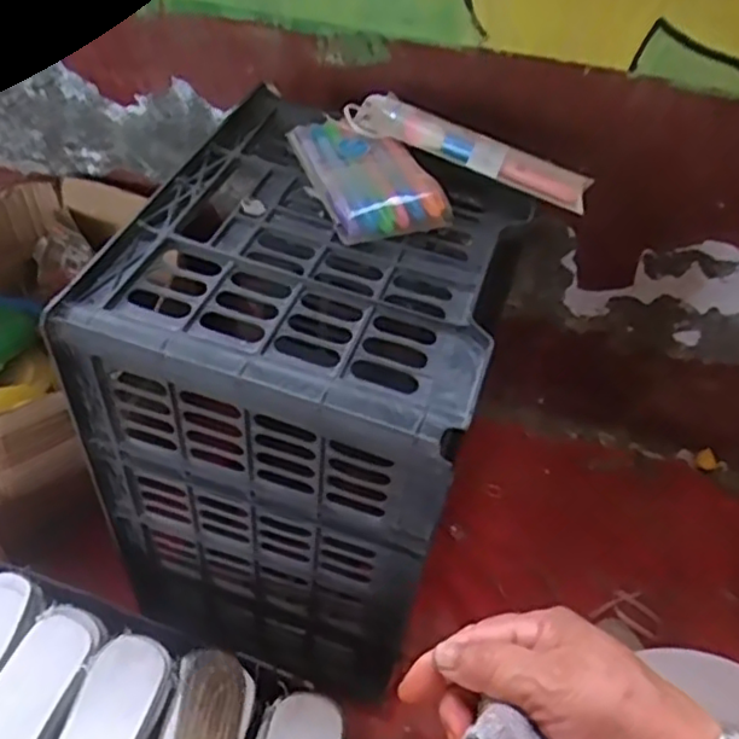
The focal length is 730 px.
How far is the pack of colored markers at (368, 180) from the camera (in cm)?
58.1
